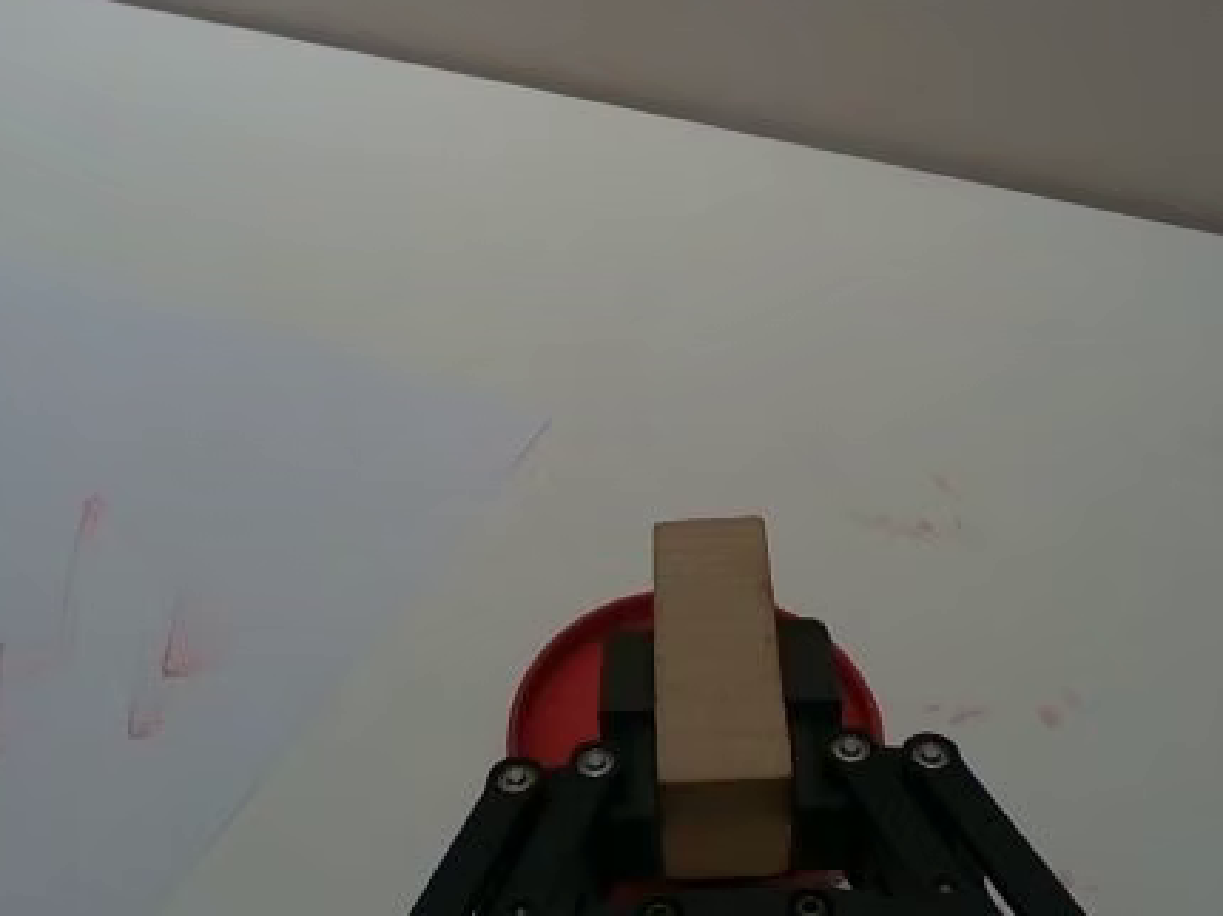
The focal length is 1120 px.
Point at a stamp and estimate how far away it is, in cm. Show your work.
Pixel: (718, 669)
Edge pixels: (655, 702), (786, 696)
Apparent size = sqrt((786 - 655)^2 + (702 - 696)^2) = 131 px
Physical size: about 1.8 cm
Depth = focal length * physical size / apparent size = 1120 * 1.8 / 131 = 15.4 cm
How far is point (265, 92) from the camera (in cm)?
41.4
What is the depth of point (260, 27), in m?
0.48
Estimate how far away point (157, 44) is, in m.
0.45
